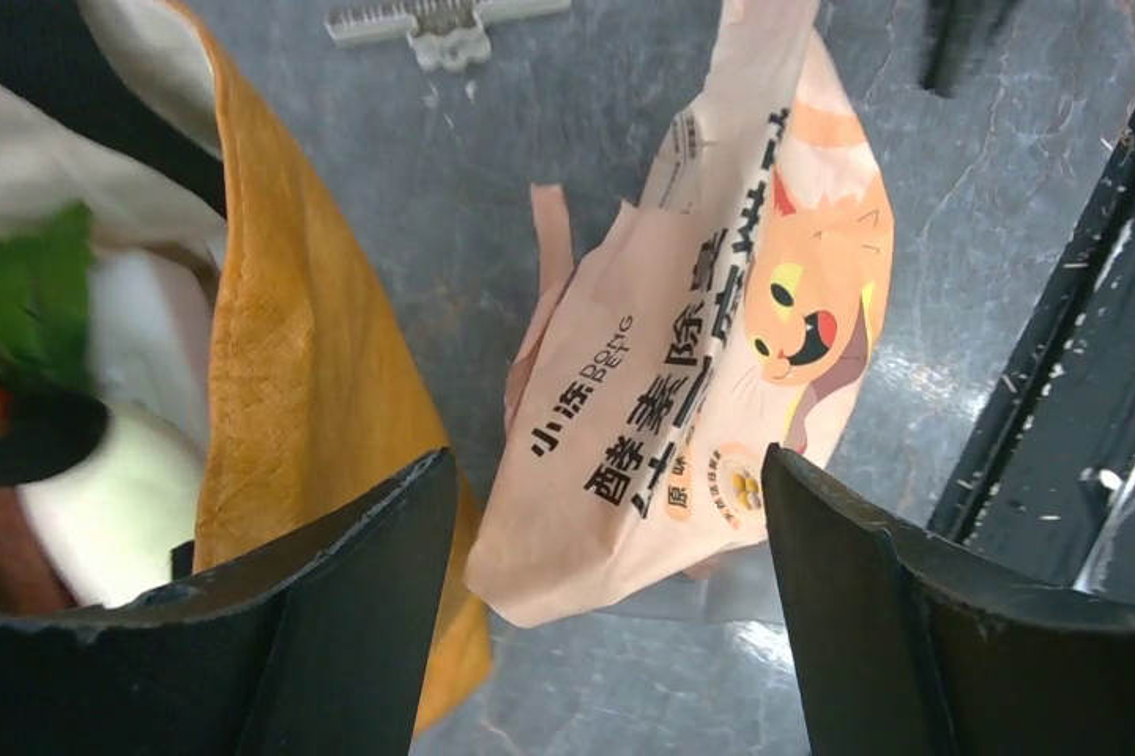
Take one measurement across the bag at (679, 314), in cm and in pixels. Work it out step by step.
Physical span: about 15.3 cm
Opposite edges: (541, 291), (871, 348)
Apparent span = sqrt((871 - 541)^2 + (348 - 291)^2) = 335 px
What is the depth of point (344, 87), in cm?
41.5
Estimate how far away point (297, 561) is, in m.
0.085
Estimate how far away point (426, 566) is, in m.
0.123
